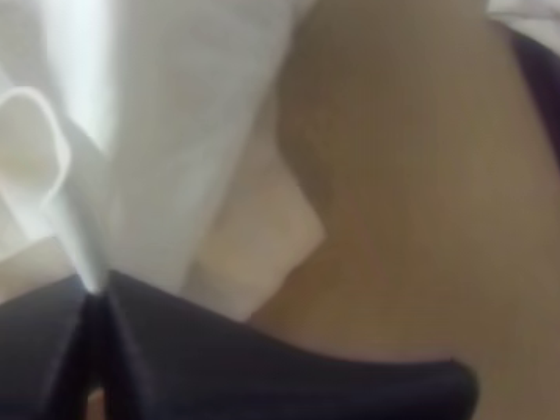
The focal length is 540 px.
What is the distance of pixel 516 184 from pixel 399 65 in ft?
0.295

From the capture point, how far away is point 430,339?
0.764ft

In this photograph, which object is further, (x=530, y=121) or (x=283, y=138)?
(x=530, y=121)

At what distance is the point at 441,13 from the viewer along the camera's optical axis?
0.965 feet

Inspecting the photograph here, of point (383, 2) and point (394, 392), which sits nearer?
point (394, 392)

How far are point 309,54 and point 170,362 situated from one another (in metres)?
0.223

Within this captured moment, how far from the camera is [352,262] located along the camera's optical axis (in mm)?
232

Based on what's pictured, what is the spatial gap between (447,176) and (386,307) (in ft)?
0.240

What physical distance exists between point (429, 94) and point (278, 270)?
13.2 cm

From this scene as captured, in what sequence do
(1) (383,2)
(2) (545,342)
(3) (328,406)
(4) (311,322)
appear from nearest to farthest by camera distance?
(3) (328,406), (4) (311,322), (2) (545,342), (1) (383,2)

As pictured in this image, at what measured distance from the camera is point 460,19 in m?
0.297

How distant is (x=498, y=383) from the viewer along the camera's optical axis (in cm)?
23.7

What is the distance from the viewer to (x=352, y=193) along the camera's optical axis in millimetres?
242

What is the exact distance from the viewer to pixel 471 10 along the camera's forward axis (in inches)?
11.92

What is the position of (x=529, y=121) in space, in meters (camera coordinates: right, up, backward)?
(0.149, 0.044, -0.288)

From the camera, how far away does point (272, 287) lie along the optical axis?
0.667 ft

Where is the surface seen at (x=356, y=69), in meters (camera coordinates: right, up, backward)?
(0.041, 0.068, -0.263)

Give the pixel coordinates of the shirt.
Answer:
(179,21)
